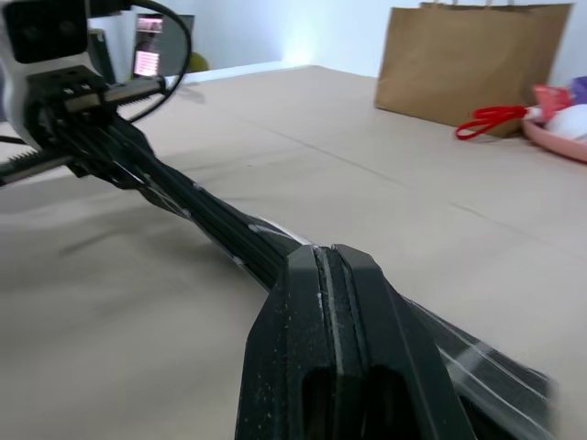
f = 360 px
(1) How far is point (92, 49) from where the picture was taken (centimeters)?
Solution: 21.9
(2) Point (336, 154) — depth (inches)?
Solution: 17.2
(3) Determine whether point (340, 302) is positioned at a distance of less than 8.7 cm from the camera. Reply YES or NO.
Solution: YES
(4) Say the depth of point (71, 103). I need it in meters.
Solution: 0.215
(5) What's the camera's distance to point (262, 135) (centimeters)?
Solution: 48.8
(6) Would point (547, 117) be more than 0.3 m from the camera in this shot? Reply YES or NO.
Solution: YES
